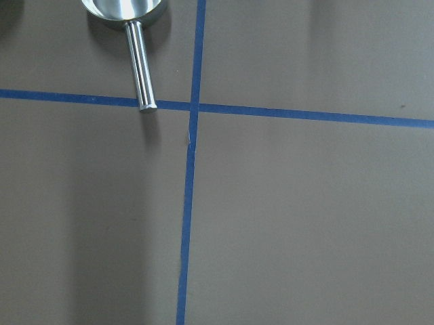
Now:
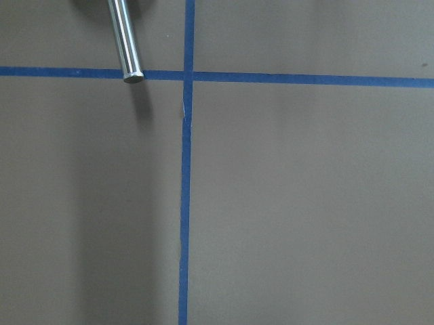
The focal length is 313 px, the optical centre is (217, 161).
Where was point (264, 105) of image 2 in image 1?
[262, 136]
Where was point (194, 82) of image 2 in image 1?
[199, 112]
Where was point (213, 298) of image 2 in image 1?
[209, 314]
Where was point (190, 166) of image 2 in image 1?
[193, 189]
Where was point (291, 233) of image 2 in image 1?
[283, 254]
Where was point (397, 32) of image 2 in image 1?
[379, 77]
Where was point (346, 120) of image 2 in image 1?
[334, 152]
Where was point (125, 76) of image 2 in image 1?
[140, 108]
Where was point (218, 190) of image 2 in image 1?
[217, 212]
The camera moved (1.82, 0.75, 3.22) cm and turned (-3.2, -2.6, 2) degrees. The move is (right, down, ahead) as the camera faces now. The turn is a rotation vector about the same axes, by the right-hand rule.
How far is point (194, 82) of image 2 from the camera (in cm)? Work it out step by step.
Same point in image 1: (199, 112)
Lens distortion: small
Without the rotation = (199, 112) rotated by (3.2, 2.6, -2) degrees = (211, 94)
Parallax in x = 211 - 194 = 17 px
Pixels from centre = 211 - 217 = -6 px
Depth = (focal length * move right - pixels from centre * move ahead) / parallax = (313 * 1.82 - (-6) * 3.22) / 17 = (569.66 - (-19.32)) / 17 = 588.98 / 17 = 34.6 cm
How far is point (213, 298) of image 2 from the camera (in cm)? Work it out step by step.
Same point in image 1: (209, 314)
Lens distortion: small
Without the rotation = (209, 314) rotated by (3.2, 2.6, -2) degrees = (228, 293)
Parallax in x = 228 - 213 = 15 px
Pixels from centre = 228 - 217 = 11 px
Depth = (focal length * move right - pixels from centre * move ahead) / parallax = (313 * 1.82 - 11 * 3.22) / 15 = (569.66 - 35.42) / 15 = 534.24 / 15 = 35.6 cm
